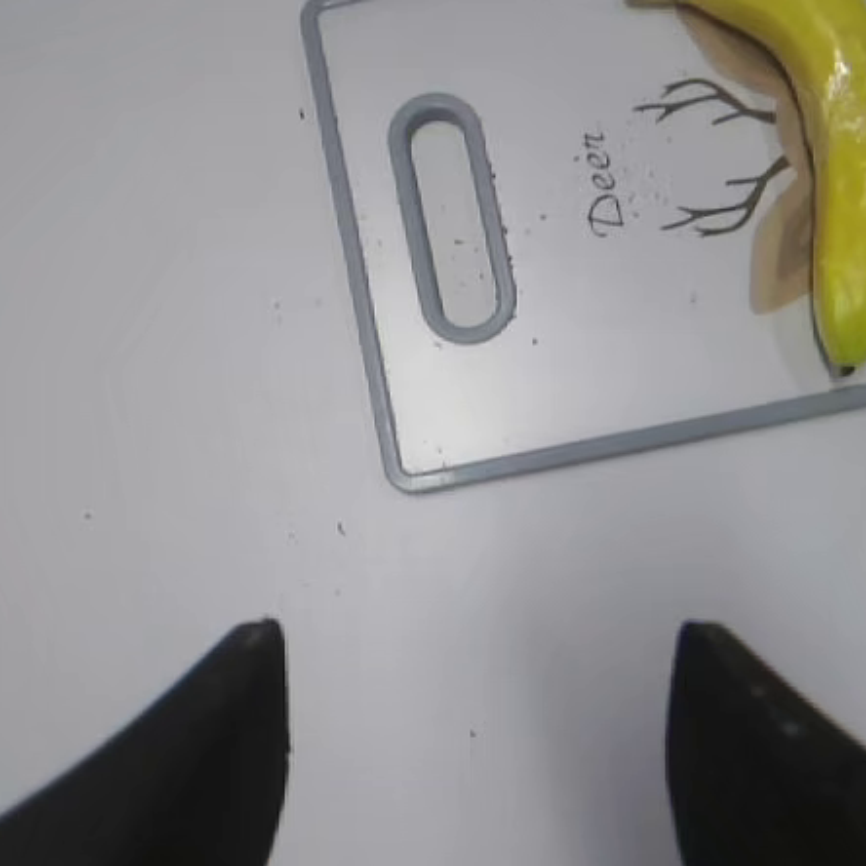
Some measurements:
In the end effector's frame, what is the left/right and up/down move toward the banana at pixel [833, 49]? No need to be exact. Answer in a sentence.
In the wrist camera view, aligning the jaws with the banana at pixel [833, 49] takes a move of 14 cm to the right and 8 cm up.
Would moving the gripper 20 cm in its pointing direction leave it still before the banana at pixel [833, 49]? (Y/N)
Y
